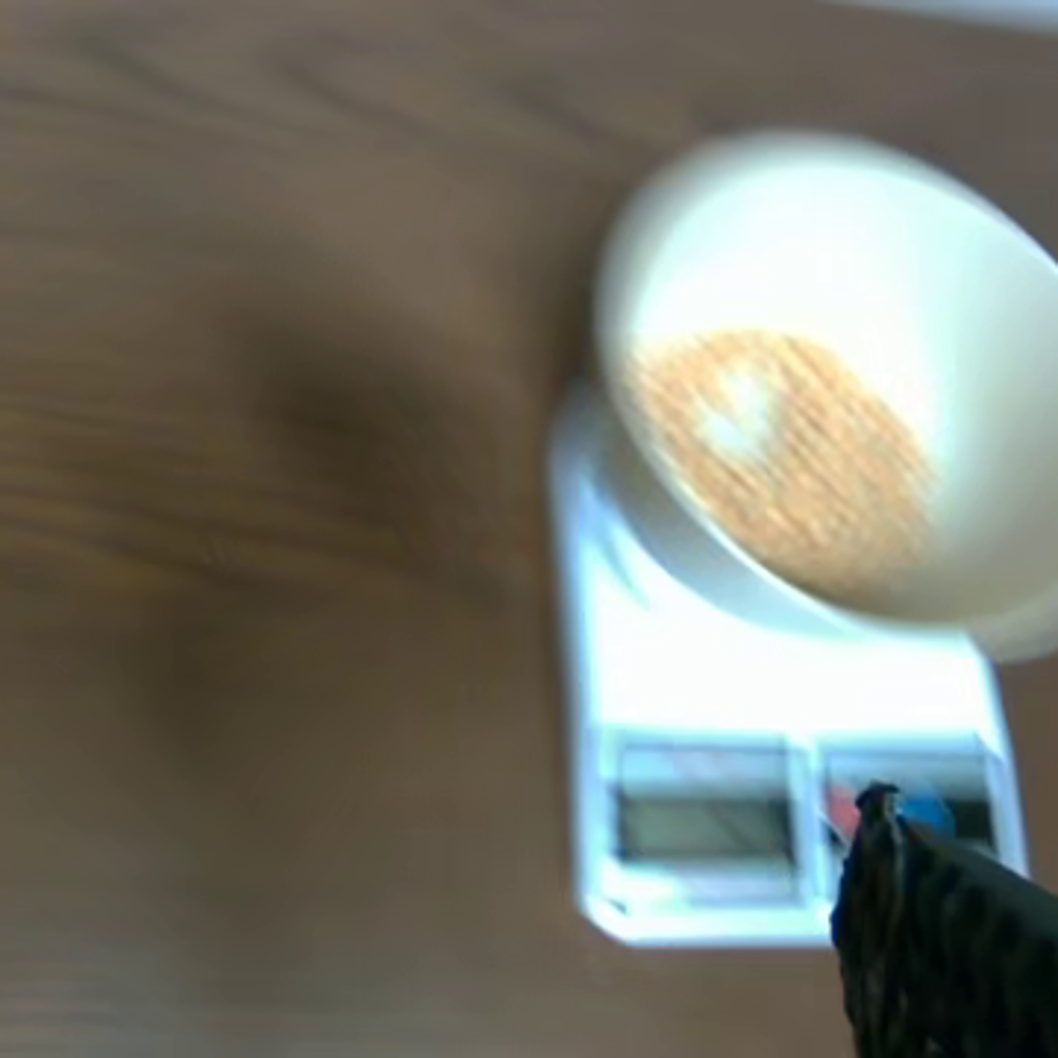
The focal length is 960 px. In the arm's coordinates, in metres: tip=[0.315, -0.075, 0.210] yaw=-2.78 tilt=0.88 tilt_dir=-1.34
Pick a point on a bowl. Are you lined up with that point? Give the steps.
Bowl: pixel (797, 233)
Going straight down, the gripper lands at: (281, 919)
Offset right in the picture ~ 0.160 m
Offset up in the picture ~ 0.220 m
Picture right, in the arm's axes = (cos(yaw), sin(yaw)) = (cos(-2.78), sin(-2.78)) = (-0.935, -0.354)
Picture up, in the arm's axes = (-sin(yaw), cos(yaw)) = (0.354, -0.935)
Move = offset right * picture right + offset up * picture up = 0.160 * (-0.935, -0.354) + 0.220 * (0.354, -0.935) = (-0.072, -0.262) m
Target = tip + move = (0.315, -0.075) + (-0.072, -0.262) = (0.243, -0.337) m
Length of the move = sqrt((-0.072)**2 + (-0.262)**2) = 0.272 m
Lined up (within 0.02 m)? 0.272 >= 0.02, so no
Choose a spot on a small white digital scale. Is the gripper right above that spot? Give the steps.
Small white digital scale: pixel (739, 721)
Going straight down, the gripper lands at: (281, 919)
Offset right in the picture ~ 0.147 m
Offset up in the picture ~ 0.063 m
Picture right, in the arm's axes = (cos(yaw), sin(yaw)) = (cos(-2.78), sin(-2.78)) = (-0.935, -0.354)
Picture up, in the arm's axes = (-sin(yaw), cos(yaw)) = (0.354, -0.935)
Move = offset right * picture right + offset up * picture up = 0.147 * (-0.935, -0.354) + 0.063 * (0.354, -0.935) = (-0.115, -0.111) m
Target = tip + move = (0.315, -0.075) + (-0.115, -0.111) = (0.200, -0.186) m
Length of the move = sqrt((-0.115)**2 + (-0.111)**2) = 0.160 m
Lined up (within 0.02 m)? 0.160 >= 0.02, so no
